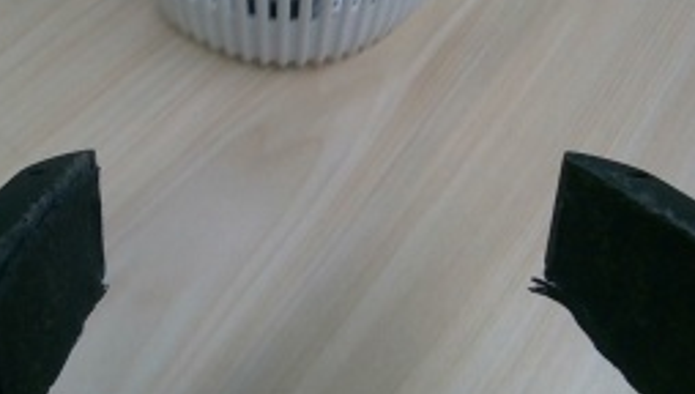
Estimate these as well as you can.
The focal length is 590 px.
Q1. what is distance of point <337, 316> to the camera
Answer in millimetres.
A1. 200 millimetres.

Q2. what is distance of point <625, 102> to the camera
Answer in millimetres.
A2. 254 millimetres.

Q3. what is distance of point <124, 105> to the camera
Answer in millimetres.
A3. 226 millimetres.

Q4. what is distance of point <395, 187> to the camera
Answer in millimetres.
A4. 224 millimetres.

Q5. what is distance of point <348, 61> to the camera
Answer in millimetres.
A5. 248 millimetres.

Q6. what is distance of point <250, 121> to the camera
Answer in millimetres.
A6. 229 millimetres.

